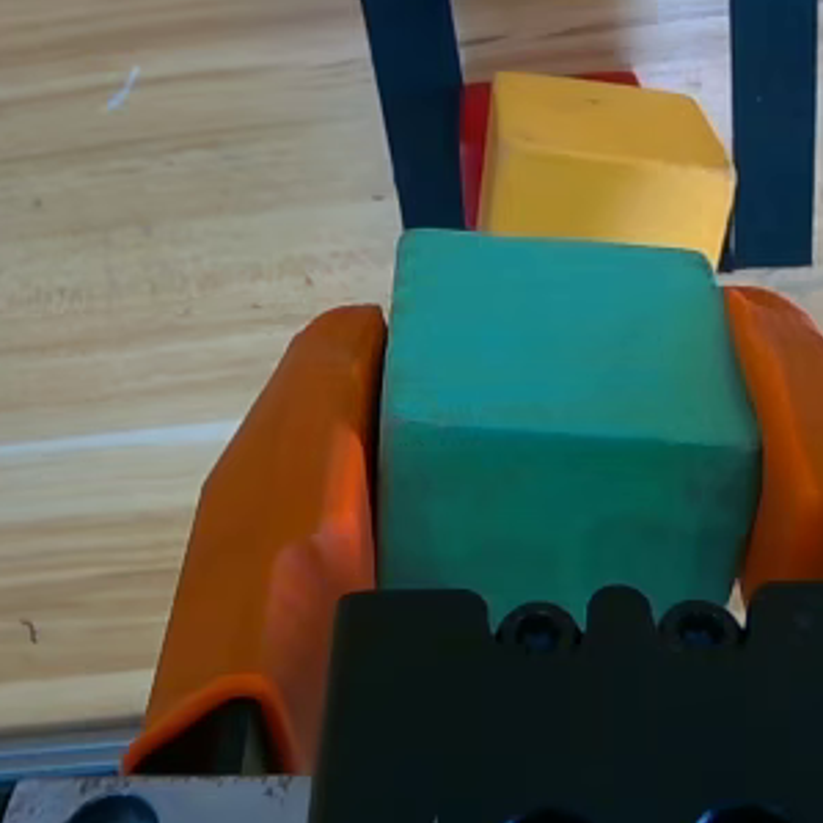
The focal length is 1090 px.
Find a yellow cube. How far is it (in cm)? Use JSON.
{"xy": [595, 161], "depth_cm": 17.5}
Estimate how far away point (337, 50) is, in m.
0.248
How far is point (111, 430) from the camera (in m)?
0.299
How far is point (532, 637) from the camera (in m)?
0.083
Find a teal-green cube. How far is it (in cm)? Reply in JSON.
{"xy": [571, 447], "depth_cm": 11.3}
